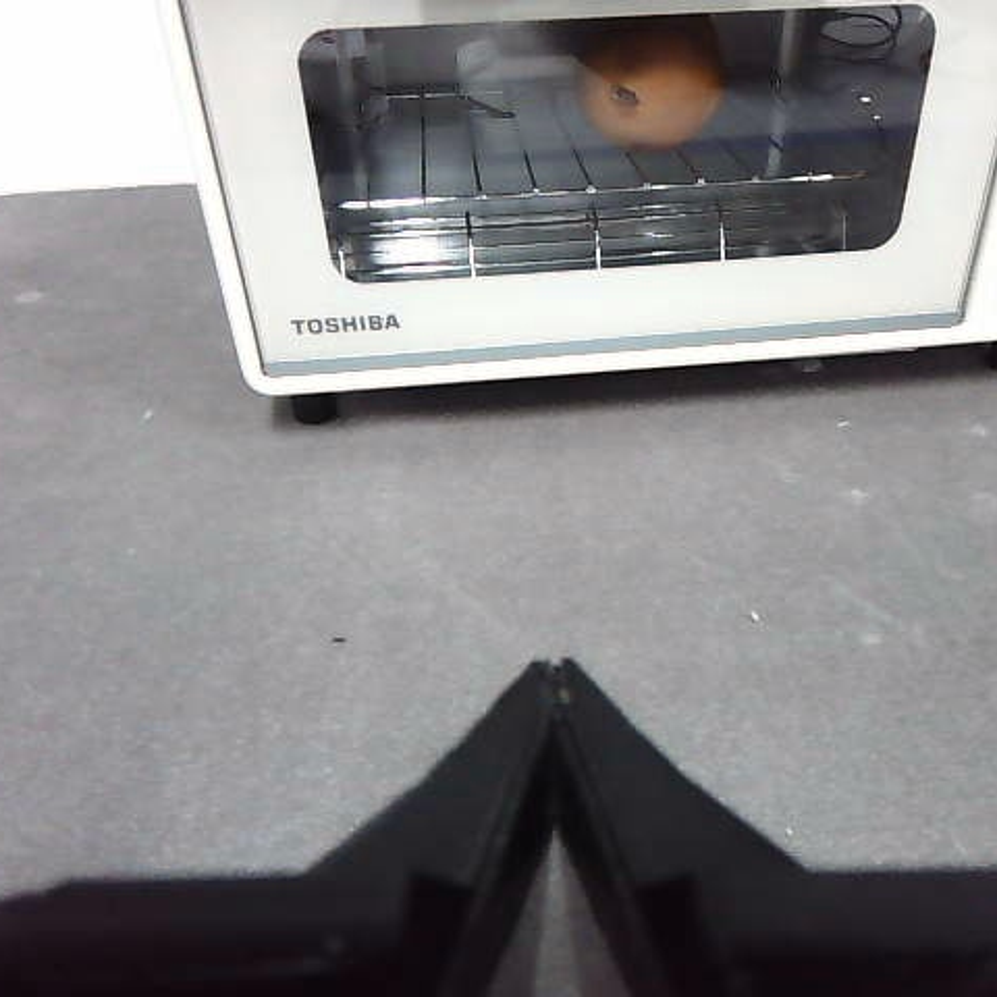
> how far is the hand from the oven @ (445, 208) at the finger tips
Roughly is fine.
11in.
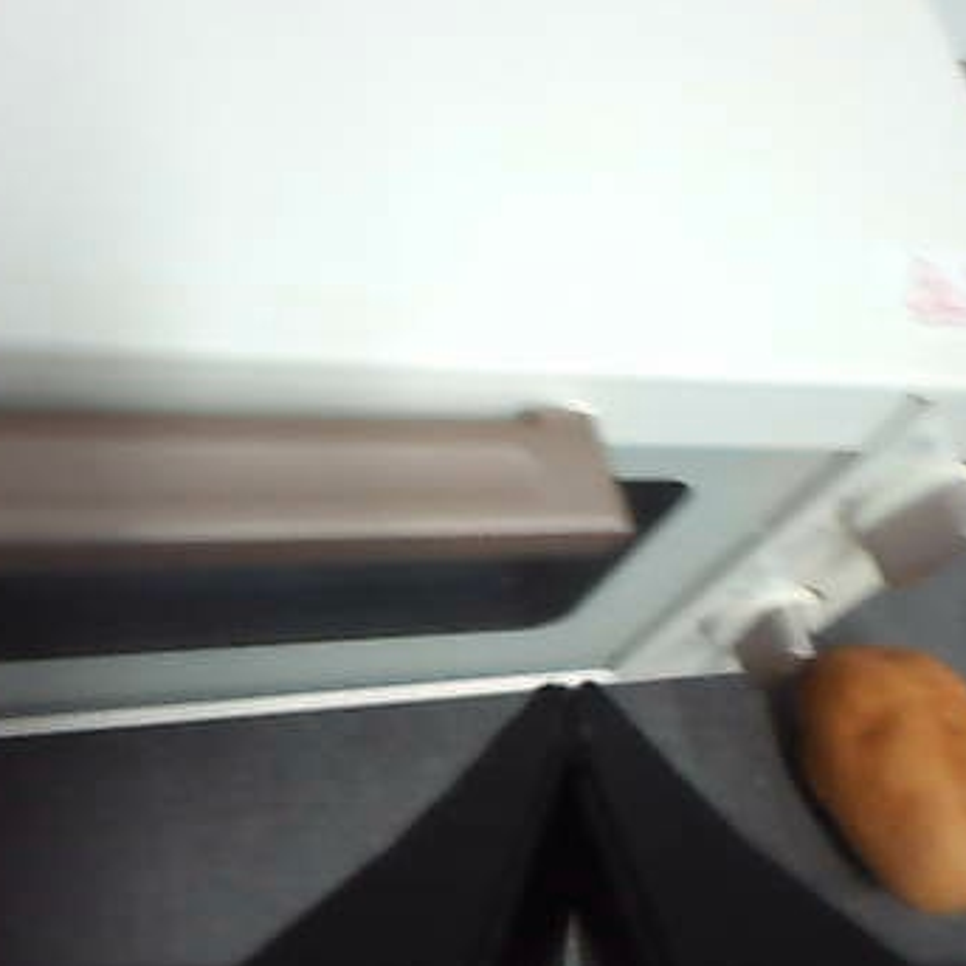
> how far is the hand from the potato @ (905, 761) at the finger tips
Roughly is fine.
13in.
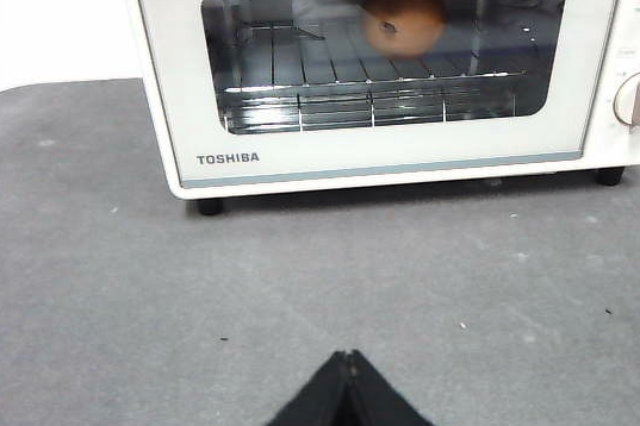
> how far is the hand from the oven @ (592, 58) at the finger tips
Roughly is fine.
13in.
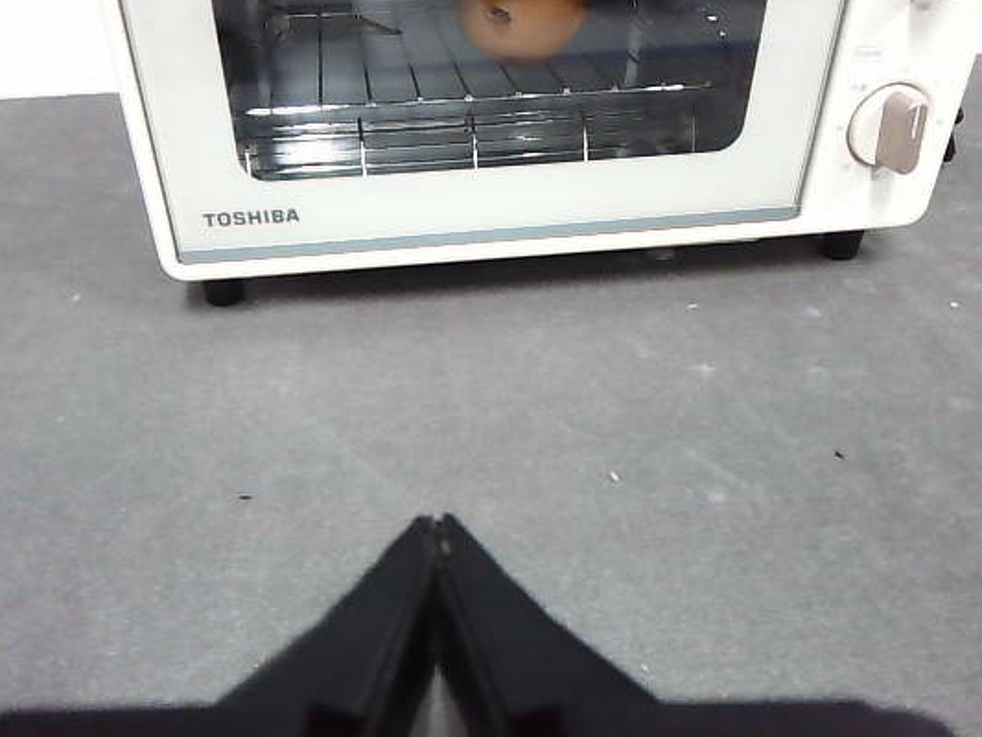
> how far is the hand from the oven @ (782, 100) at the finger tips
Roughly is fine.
13in.
